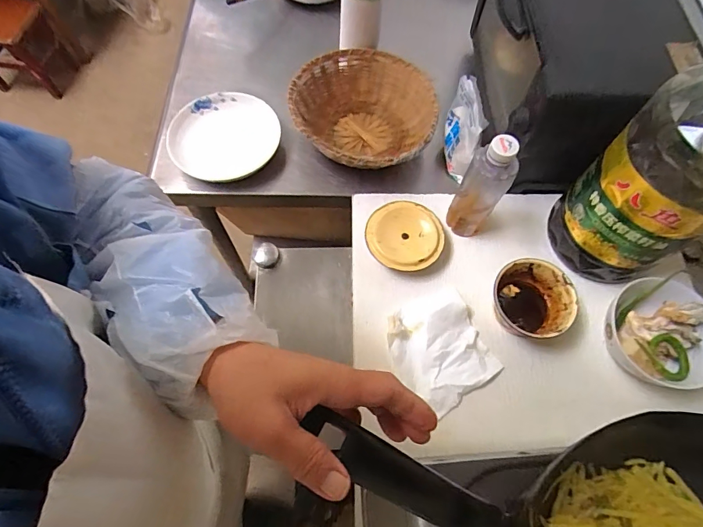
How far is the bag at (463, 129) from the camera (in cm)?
65.1
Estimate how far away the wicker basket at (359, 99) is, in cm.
71.0
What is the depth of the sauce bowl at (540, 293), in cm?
57.2
